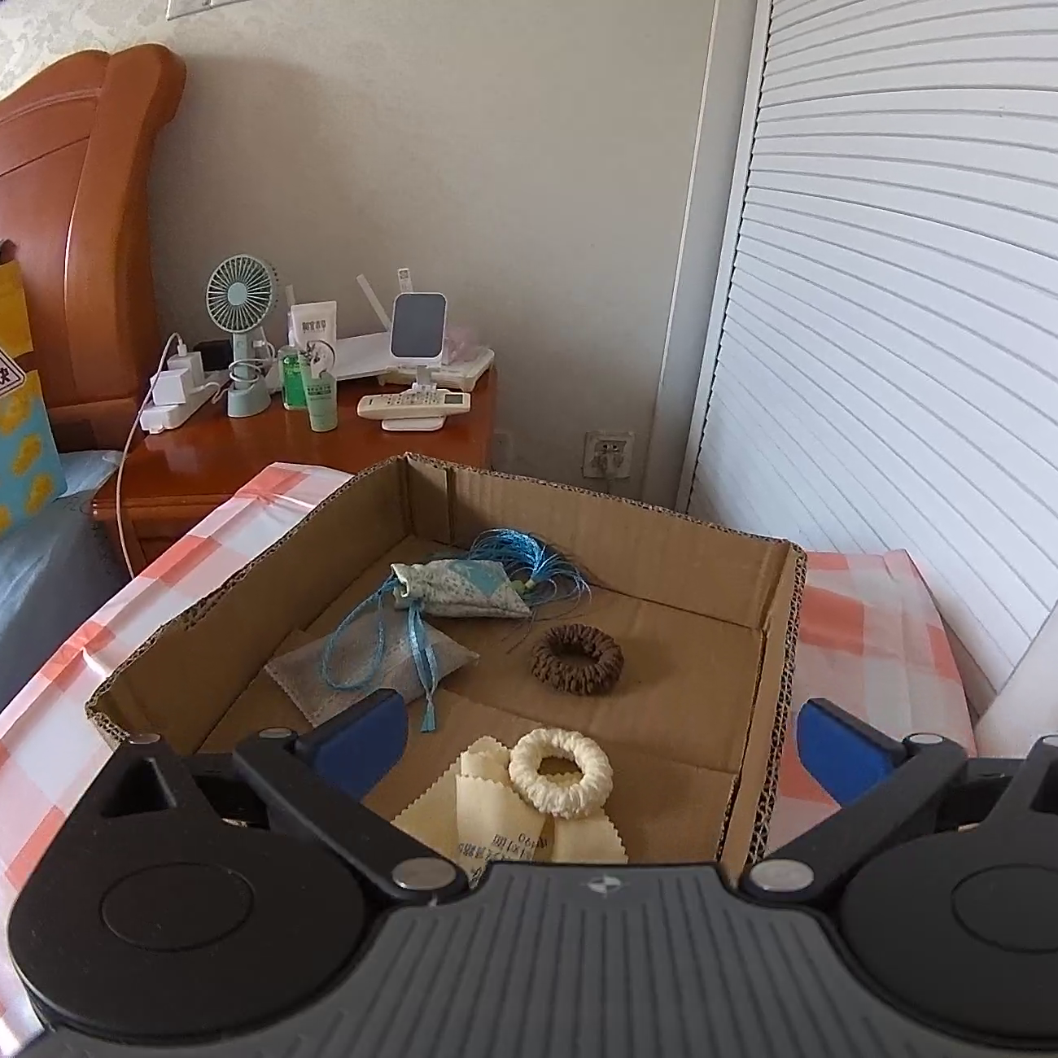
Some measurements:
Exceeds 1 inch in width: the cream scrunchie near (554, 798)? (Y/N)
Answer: Y
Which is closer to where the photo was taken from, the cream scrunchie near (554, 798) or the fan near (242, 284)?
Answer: the cream scrunchie
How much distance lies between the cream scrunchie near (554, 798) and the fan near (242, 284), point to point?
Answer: 28.5 inches
